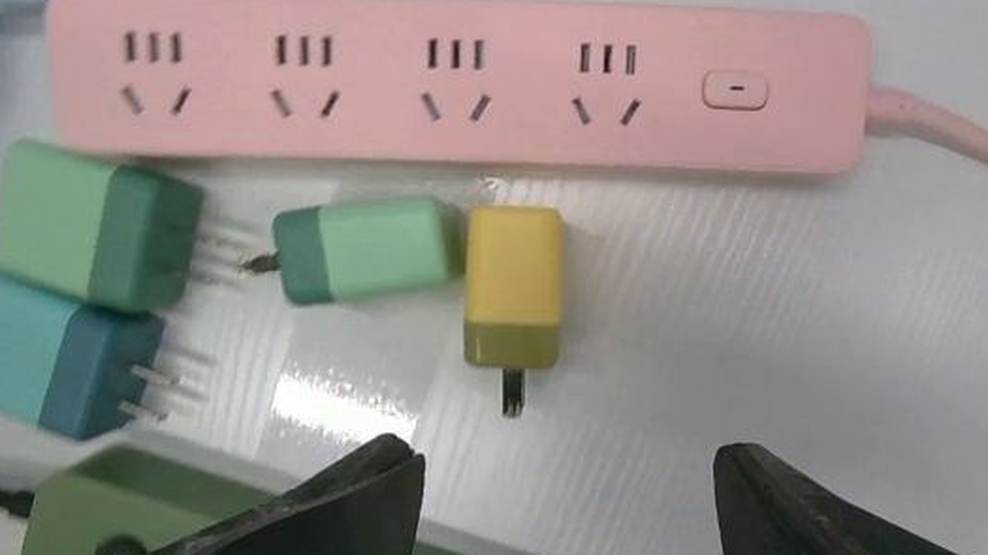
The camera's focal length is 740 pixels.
If a level laser beam moves downward across the image from its top, which of the pink power strip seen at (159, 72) or the yellow plug does it cross first? -> The pink power strip
If the image were cropped to keep only x >= width / 2, would the pink power strip be cut out? -> Yes
Sorting the yellow plug and the pink power strip by pixel x in descending order, which comes first, the yellow plug or the pink power strip? -> The yellow plug
